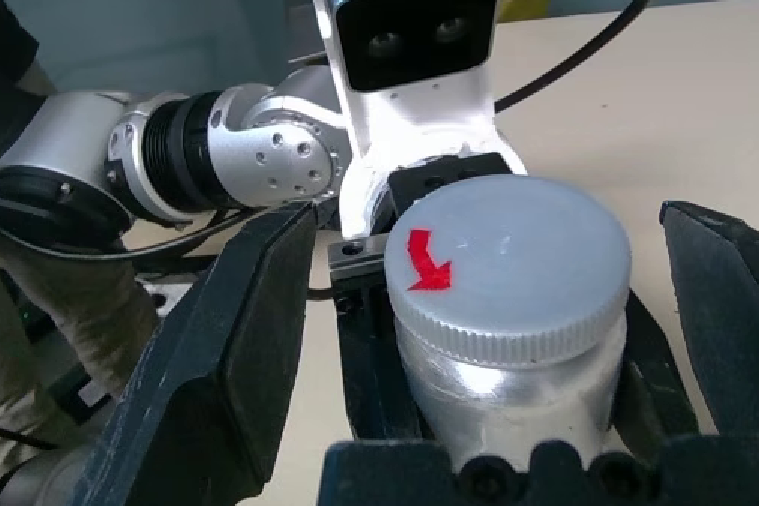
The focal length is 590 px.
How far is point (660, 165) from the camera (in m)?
0.442
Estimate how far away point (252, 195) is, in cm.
26.4
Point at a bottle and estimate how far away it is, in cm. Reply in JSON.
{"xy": [506, 317], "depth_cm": 10.8}
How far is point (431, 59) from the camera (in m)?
0.172
